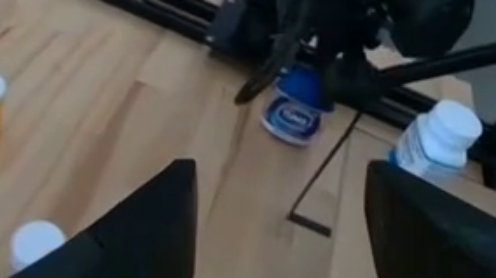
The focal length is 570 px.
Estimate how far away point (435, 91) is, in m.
0.888
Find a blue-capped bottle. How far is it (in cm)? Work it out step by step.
Location: (292, 114)
Opposite edges: (274, 91), (320, 120)
Span in pixels = sqrt((320 - 274)**2 + (120 - 91)**2) = 54 px
Physical span ~ 6.3 cm
Distance = focal length * physical span / span in pixels = 570 * 6.3 / 54 = 66.5 cm
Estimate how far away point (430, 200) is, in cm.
8.6
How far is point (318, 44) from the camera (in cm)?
60.6
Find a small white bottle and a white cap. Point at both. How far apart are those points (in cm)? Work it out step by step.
Small white bottle: pixel (439, 137), depth ~ 43.9 cm
White cap: pixel (41, 236), depth ~ 43.0 cm
Offset across the image ~ 31.6 cm
Depth offset = 43.9 - 43.0 = 0.9 cm
Total distance = sqrt(offset across the image**2 + depth offset**2) = sqrt(31.6**2 + 0.9**2) = 31.6 cm
